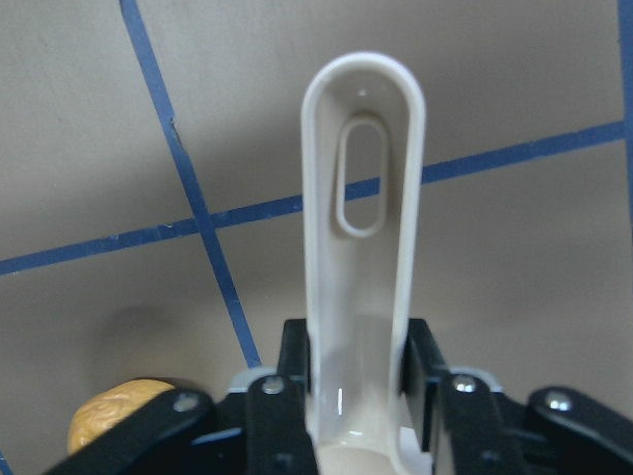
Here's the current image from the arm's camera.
3D distance between the spot at pixel (204, 178) and the spot at pixel (554, 121) (centimetres): 19.0
the spot at pixel (600, 215) camera depth (centimetres): 25.5
lens-to-spot at pixel (218, 456) distance (centimetres): 10.0
the spot at pixel (218, 456)–the spot at pixel (143, 29) distance (centimetres): 23.4
the spot at pixel (143, 29) distance from lens (centimetres): 25.7
